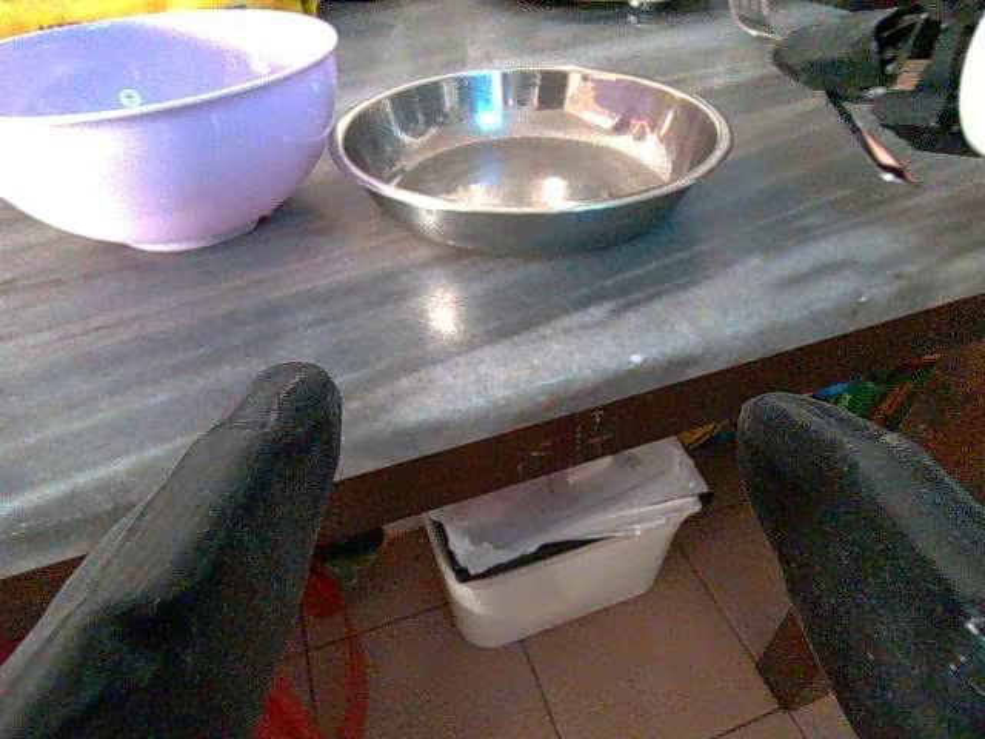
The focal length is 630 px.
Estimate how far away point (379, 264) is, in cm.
22.8
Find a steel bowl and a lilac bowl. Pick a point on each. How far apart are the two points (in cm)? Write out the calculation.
Steel bowl: pixel (562, 160), depth ≈ 27.5 cm
Lilac bowl: pixel (156, 131), depth ≈ 18.6 cm
Difference across the image ≈ 13.3 cm
Depth difference = 27.5 − 18.6 = 8.9 cm
Total distance = √(difference across the image² + depth difference²) = √(13.3² + 8.9²) = 16.0 cm
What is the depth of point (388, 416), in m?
0.174
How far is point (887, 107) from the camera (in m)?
0.222
